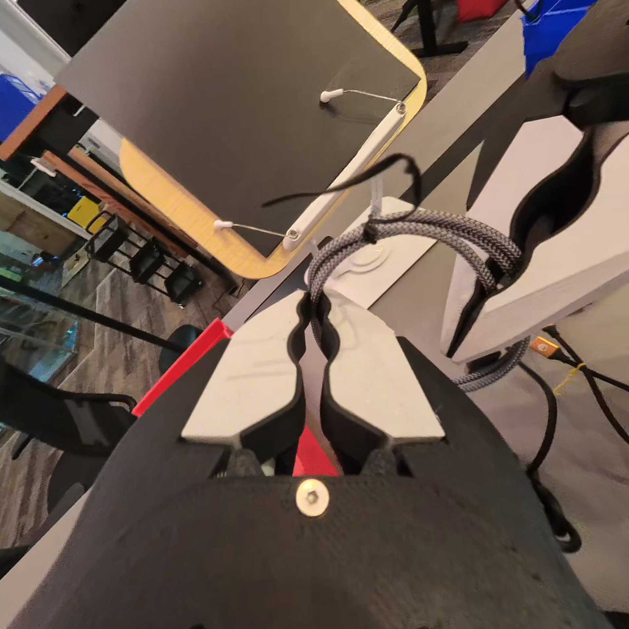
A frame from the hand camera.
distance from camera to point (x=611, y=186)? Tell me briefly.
Estimated at 0.083 m.
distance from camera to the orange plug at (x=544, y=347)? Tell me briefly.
Estimated at 0.256 m.
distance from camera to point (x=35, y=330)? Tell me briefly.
Estimated at 3.501 m.
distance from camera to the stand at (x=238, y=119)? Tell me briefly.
Estimated at 0.309 m.
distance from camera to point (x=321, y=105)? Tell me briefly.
Estimated at 0.313 m.
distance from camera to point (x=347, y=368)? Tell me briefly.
Estimated at 0.082 m.
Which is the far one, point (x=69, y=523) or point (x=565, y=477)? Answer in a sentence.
Point (x=69, y=523) is the farther one.
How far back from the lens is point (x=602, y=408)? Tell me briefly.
Approximately 0.235 m.
